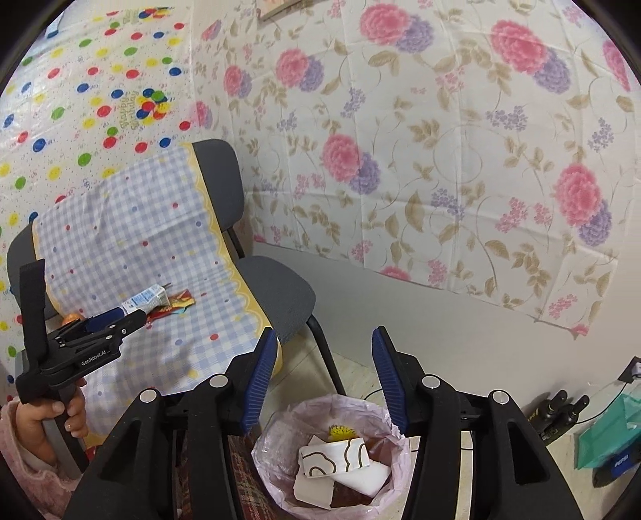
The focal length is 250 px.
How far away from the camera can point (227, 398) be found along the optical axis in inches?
2.66

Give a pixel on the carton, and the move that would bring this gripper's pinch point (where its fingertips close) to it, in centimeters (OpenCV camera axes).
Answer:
(146,300), offset (-38.0, 2.4, 29.9)

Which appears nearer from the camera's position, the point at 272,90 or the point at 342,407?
the point at 342,407

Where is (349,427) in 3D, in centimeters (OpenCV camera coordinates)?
(5.8, 34.7, 47.4)

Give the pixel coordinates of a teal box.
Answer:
(609, 432)

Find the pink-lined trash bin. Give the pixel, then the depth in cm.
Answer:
[277, 428], 40.0 cm

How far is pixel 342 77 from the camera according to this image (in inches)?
15.45

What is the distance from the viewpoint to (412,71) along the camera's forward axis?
1.020 ft

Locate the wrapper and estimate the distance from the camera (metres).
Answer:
(178, 306), 0.450 metres

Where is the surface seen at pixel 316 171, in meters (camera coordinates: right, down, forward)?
(-0.016, -0.243, 0.561)

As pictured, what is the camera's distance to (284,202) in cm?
68.0

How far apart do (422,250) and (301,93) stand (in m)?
0.459

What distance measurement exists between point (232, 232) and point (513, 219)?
67.6 cm

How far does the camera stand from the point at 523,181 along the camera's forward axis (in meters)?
0.294

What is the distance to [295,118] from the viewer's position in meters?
0.516

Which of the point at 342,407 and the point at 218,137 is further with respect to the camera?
the point at 218,137

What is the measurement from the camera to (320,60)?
0.392m

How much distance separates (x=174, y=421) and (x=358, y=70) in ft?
1.831

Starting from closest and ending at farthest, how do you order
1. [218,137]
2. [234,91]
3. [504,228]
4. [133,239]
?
[504,228] < [133,239] < [234,91] < [218,137]

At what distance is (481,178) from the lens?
1.129ft

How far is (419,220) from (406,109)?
22.4cm
